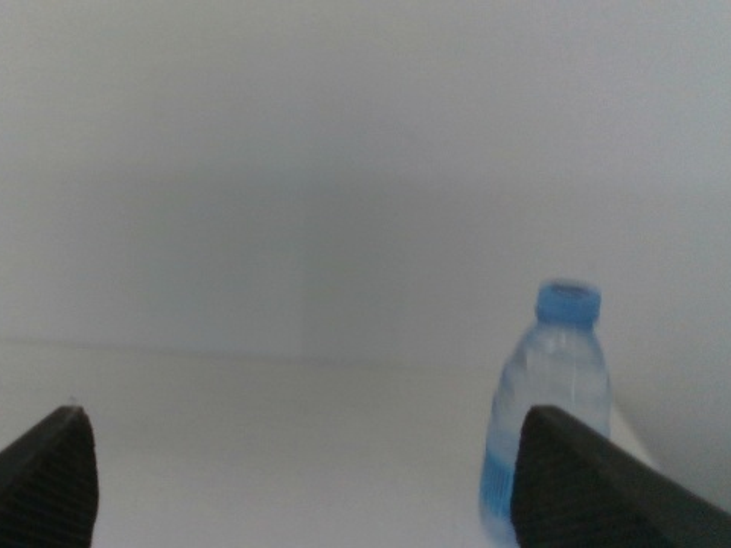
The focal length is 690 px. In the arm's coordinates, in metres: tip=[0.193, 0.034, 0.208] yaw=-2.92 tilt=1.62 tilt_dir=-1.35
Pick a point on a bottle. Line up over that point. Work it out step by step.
Bottle: pixel (553, 373)
Where the gripper would land: below the image
Error right in the image: about 0.149 m
Error up in the image: about 0.235 m
Image right, in the arm's axes = (cos(yaw), sin(yaw)) = (cos(-2.92), sin(-2.92)) = (-0.976, -0.220)
Image up, in the arm's axes = (-sin(yaw), cos(yaw)) = (0.220, -0.976)
Move = error right * image right + error up * image up = 0.149 * (-0.976, -0.220) + 0.235 * (0.220, -0.976) = (-0.094, -0.262) m
New position = tip + move = (0.193, 0.034) + (-0.094, -0.262) = (0.099, -0.228) m
Length of the move = sqrt((-0.094)^2 + (-0.262)^2) = 0.278 m
Lined up before moving (within 0.02 m)? 0.278 >= 0.02, so no
